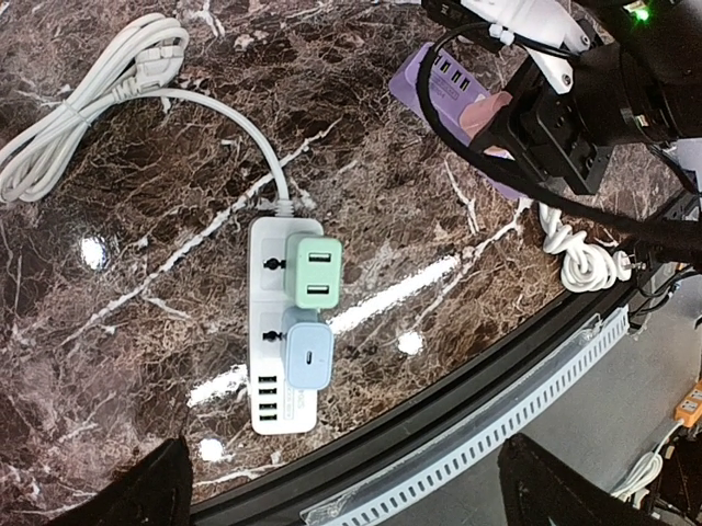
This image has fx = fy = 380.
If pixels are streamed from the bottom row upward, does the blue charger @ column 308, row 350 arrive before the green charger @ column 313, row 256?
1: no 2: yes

2: yes

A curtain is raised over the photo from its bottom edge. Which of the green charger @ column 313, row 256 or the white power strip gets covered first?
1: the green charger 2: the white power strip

2: the white power strip

